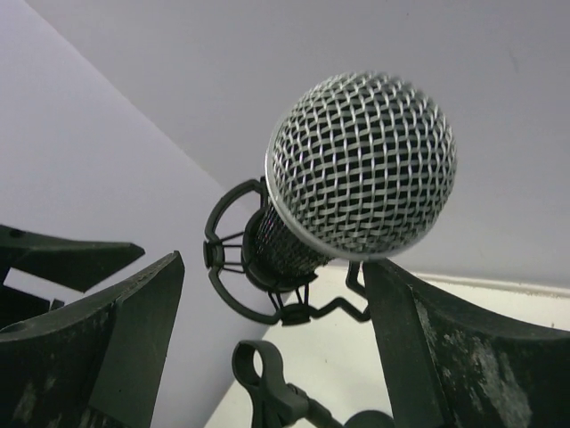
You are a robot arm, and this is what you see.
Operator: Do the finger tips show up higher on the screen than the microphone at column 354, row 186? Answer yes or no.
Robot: no
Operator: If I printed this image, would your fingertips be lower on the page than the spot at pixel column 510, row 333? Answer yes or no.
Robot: no
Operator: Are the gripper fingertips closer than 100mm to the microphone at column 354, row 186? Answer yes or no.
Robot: yes
